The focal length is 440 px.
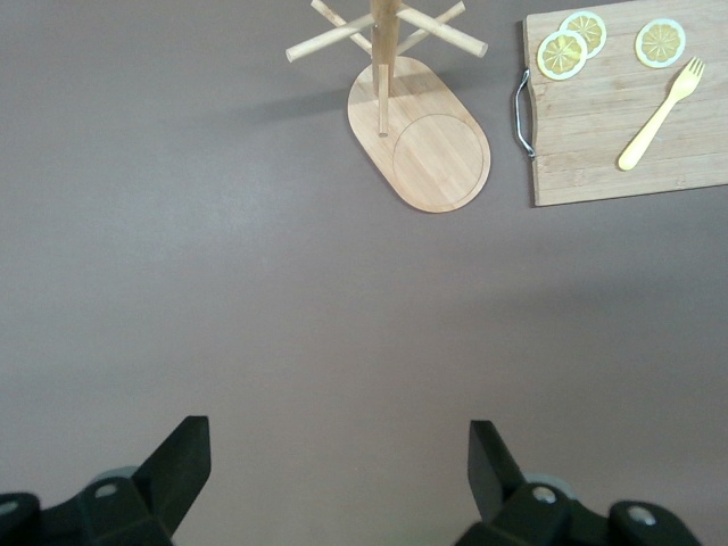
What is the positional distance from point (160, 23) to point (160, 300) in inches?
14.67

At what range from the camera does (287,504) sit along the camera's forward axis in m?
0.660

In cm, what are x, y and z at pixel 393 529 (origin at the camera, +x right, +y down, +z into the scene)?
(3.8, 38.0, 66.1)

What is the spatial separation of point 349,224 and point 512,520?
52.8cm

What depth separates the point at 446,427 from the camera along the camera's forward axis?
639 mm

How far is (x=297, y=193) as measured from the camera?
602 mm

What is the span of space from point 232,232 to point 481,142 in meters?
0.357

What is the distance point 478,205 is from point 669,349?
342 mm

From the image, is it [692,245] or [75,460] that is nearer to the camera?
[692,245]

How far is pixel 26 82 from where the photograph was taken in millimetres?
589

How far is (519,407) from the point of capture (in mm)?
633

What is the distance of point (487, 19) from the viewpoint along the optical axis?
1.861 feet

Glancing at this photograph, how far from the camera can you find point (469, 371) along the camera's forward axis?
628 millimetres

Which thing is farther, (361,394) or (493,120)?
(361,394)

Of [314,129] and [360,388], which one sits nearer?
[314,129]

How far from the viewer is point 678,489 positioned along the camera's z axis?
642 millimetres

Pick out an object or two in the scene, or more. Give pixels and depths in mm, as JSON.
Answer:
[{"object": "table", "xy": [336, 443], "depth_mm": 646}]

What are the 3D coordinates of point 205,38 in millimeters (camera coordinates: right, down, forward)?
(-215, -318, 579)
